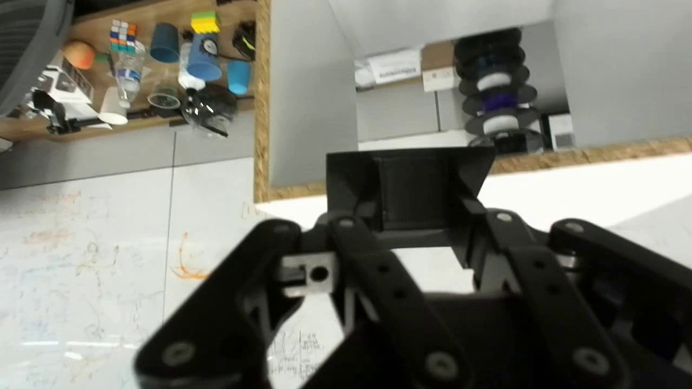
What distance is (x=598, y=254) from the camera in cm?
11.7

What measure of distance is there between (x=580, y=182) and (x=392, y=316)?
0.230 m

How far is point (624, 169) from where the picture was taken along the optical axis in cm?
23.7

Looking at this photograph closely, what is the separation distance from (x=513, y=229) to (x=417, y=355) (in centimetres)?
6.7

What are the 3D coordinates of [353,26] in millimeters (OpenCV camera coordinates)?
(8, -221, 517)

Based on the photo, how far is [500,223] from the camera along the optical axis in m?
0.126

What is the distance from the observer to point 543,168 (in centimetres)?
23.7

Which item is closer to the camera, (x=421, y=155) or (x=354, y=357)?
(x=354, y=357)

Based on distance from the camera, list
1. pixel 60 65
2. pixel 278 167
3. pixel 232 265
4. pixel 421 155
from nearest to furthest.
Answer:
1. pixel 232 265
2. pixel 421 155
3. pixel 278 167
4. pixel 60 65

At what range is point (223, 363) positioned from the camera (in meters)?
0.075

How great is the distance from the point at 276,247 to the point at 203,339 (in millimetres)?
37

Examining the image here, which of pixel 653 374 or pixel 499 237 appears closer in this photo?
pixel 653 374

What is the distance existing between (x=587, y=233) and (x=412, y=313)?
0.074 m

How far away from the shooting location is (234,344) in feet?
0.269

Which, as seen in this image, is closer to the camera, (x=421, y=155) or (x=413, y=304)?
(x=413, y=304)

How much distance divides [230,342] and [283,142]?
242 mm

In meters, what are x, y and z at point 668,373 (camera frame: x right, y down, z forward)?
(0.061, 0.034, 0.075)

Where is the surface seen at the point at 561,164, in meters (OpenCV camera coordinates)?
(0.127, -0.018, 0.235)

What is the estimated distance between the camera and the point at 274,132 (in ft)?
0.981

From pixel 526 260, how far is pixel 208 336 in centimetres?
7.7

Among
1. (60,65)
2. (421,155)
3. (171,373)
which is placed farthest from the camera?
(60,65)

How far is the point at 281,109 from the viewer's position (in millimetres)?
314

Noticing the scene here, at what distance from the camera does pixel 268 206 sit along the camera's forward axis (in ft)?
0.974
